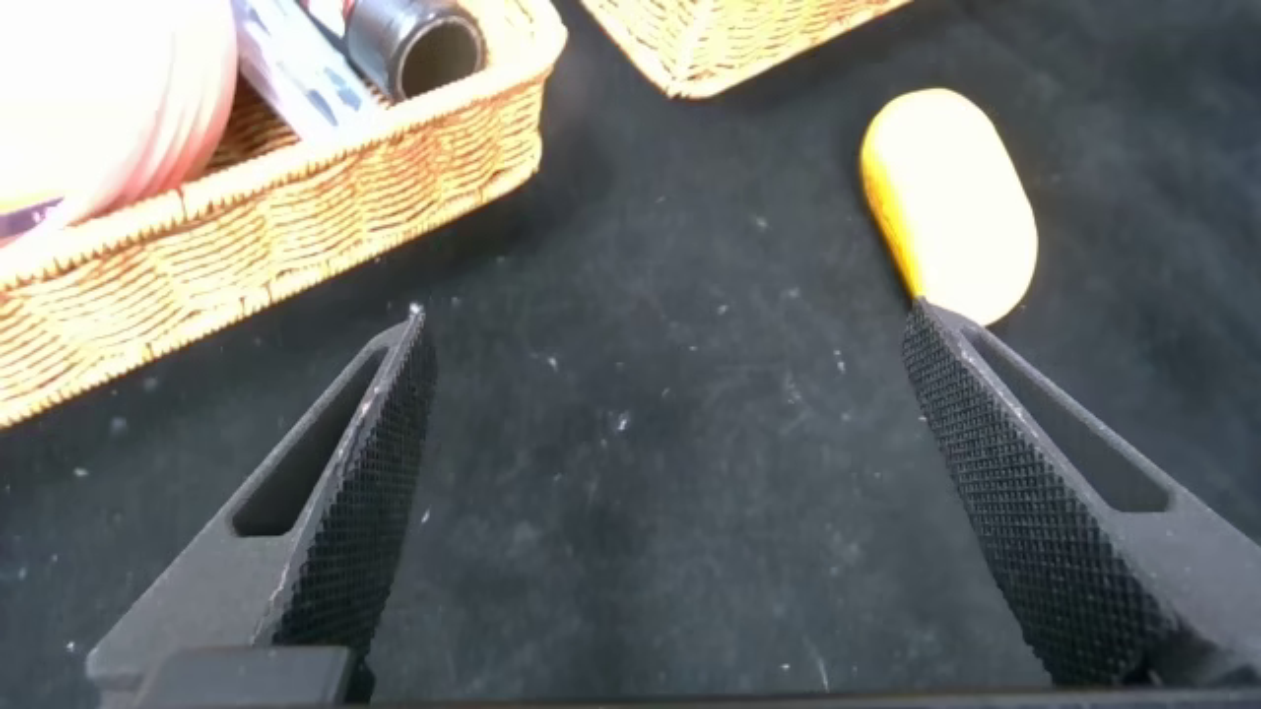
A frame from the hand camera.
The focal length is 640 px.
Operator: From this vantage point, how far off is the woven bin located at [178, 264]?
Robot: 19.1 centimetres
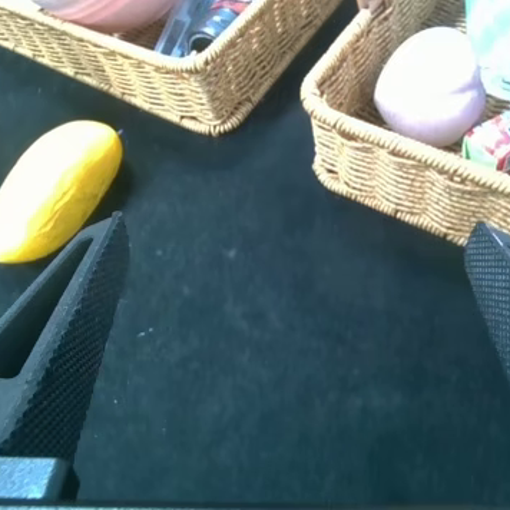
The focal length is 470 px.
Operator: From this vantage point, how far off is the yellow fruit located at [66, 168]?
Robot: 30.9 centimetres
